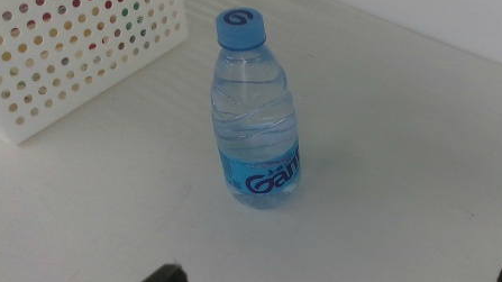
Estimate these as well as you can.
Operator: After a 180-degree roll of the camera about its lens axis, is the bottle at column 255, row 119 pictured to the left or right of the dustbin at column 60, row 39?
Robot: left
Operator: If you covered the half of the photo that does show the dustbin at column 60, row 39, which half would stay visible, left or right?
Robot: right
